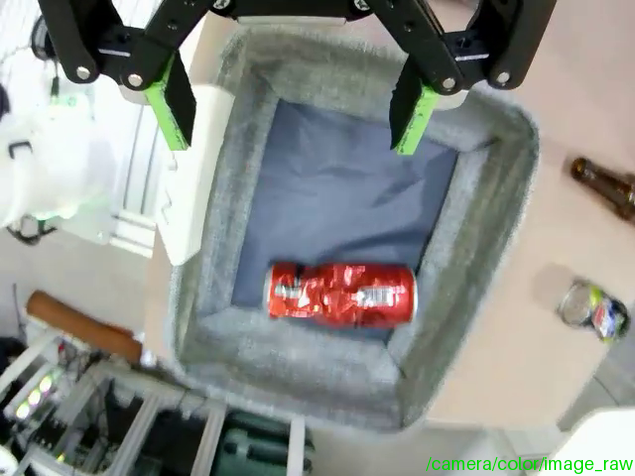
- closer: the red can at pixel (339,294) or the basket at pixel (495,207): basket
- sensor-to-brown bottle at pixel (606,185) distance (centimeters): 27.4
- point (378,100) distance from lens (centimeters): 27.7
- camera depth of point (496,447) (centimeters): 71.9
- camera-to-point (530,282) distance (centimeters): 34.4
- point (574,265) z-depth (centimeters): 33.7
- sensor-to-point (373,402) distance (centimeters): 30.6
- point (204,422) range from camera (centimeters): 130.2
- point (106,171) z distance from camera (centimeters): 44.0
